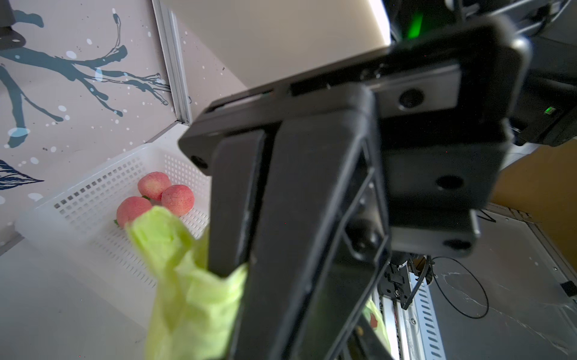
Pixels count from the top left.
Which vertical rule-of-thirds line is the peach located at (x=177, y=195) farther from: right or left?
right
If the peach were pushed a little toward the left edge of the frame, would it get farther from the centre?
yes
